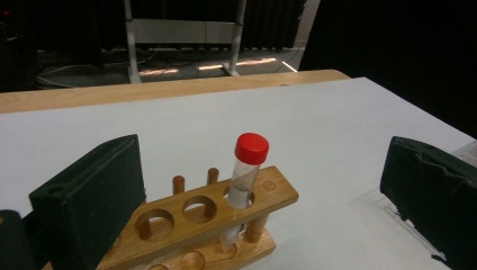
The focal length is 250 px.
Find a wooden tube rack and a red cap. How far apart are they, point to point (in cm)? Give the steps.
Wooden tube rack: pixel (168, 239), depth ≈ 14.4 cm
Red cap: pixel (252, 143), depth ≈ 15.3 cm
Offset across the image ≈ 7.5 cm
Depth offset = 15.3 - 14.4 = 0.9 cm
Total distance = sqrt(offset across the image^2 + depth offset^2) = sqrt(7.5^2 + 0.9^2) = 7.6 cm
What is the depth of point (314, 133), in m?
0.41
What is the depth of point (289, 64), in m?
2.39
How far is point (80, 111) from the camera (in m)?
0.35
